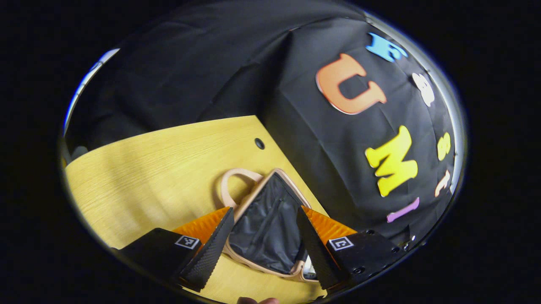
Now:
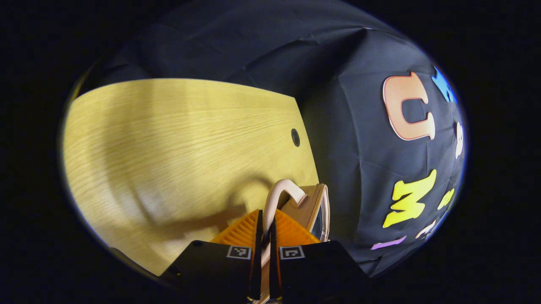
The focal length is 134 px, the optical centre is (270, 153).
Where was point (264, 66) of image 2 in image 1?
[226, 97]
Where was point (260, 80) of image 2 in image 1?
[227, 107]
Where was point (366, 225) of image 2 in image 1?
[362, 198]
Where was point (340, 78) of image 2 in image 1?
[280, 87]
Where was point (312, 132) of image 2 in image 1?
[276, 136]
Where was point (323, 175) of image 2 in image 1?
[298, 166]
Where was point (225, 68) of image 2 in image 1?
[200, 105]
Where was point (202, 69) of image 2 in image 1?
[184, 109]
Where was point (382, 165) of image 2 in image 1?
[343, 142]
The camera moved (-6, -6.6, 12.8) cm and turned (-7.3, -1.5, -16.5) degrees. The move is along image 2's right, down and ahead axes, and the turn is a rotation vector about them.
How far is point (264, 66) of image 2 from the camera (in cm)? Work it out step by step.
Match in image 1: (226, 97)
Lens distortion: too large to triangulate
Depth ≈ 31.6 cm
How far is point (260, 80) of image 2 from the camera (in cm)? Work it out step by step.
Match in image 1: (227, 107)
Lens distortion: too large to triangulate
Depth ≈ 35.6 cm
